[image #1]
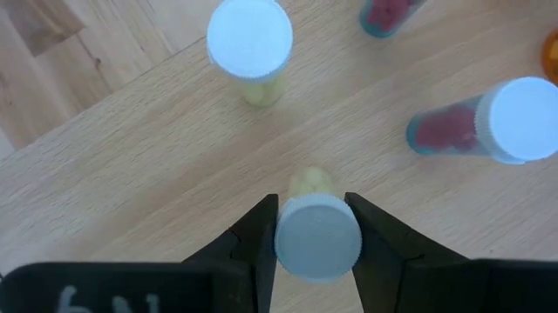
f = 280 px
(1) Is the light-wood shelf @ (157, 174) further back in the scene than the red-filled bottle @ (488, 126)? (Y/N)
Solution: Y
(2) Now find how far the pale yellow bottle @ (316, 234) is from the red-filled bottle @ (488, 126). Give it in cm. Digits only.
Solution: 6.6
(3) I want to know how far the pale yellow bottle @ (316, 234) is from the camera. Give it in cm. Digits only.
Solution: 8.1
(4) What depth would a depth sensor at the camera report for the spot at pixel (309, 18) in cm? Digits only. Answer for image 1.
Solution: 14.7
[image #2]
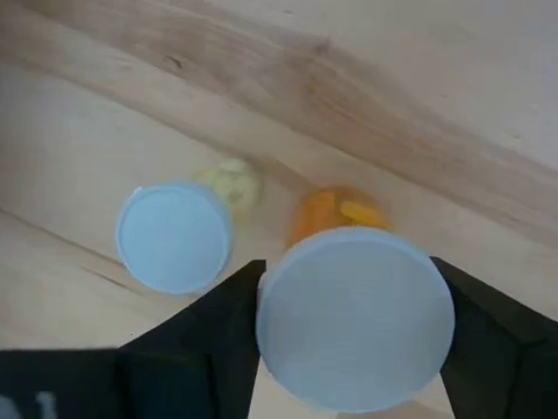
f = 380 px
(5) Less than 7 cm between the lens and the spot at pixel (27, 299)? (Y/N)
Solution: N
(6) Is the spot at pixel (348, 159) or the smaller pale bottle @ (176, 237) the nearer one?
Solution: smaller pale bottle @ (176, 237)
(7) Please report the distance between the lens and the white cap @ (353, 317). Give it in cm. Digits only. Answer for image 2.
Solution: 7.7
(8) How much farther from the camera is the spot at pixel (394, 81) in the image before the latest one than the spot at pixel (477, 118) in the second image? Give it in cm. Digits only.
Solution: 2.2
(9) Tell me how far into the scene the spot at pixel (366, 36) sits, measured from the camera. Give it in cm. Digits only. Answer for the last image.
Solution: 12.3
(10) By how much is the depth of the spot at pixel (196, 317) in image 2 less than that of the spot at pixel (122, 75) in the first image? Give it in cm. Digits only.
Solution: 11.8
